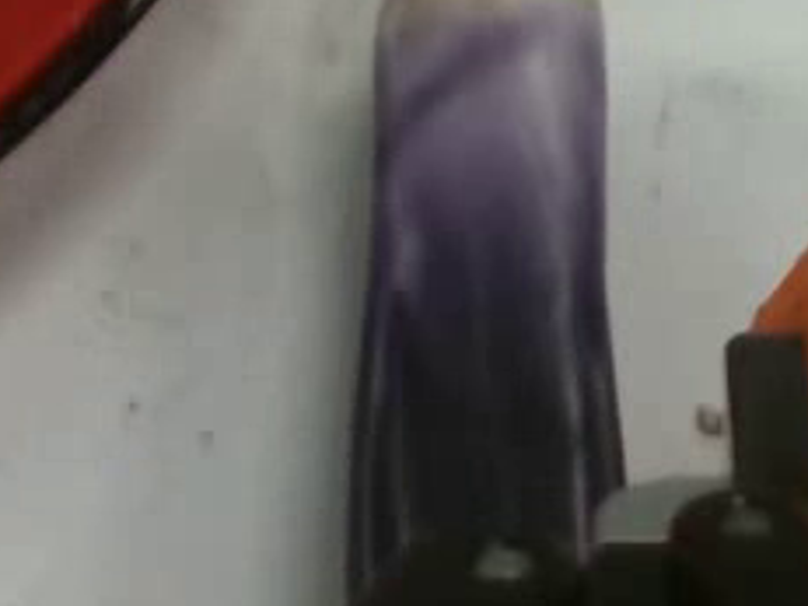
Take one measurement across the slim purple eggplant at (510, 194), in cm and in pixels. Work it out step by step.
True size ≈ 2.7 cm
Endpoints: (376, 194), (603, 194)
Apparent size = 603 − 376 = 227 px
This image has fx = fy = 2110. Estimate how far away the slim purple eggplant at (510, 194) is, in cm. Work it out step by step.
Distance = focal length × true size ÷ apparent size = 2110 × 2.7 ÷ 227 = 25.1 cm
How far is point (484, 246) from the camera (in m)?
0.250
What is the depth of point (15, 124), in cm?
25.2
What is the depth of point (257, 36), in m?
0.289
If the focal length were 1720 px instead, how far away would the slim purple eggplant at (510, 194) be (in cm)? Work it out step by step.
Distance = focal length × true size ÷ apparent size = 1720 × 2.7 ÷ 227 = 20.5 cm
